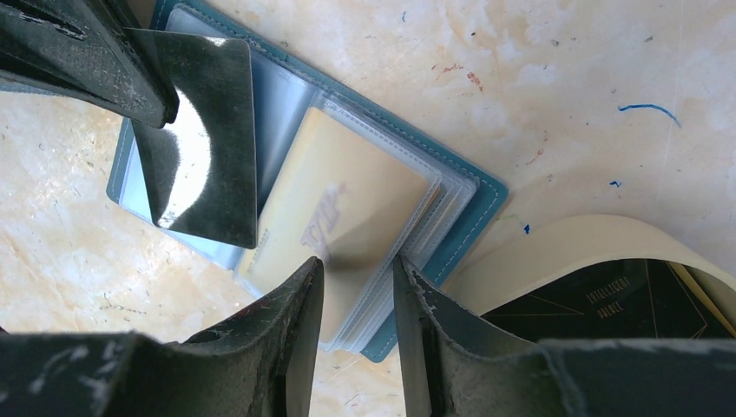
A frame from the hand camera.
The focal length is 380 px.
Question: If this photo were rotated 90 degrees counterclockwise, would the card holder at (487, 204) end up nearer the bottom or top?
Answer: top

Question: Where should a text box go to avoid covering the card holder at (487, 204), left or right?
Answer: left

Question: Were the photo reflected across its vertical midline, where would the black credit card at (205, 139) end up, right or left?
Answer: right

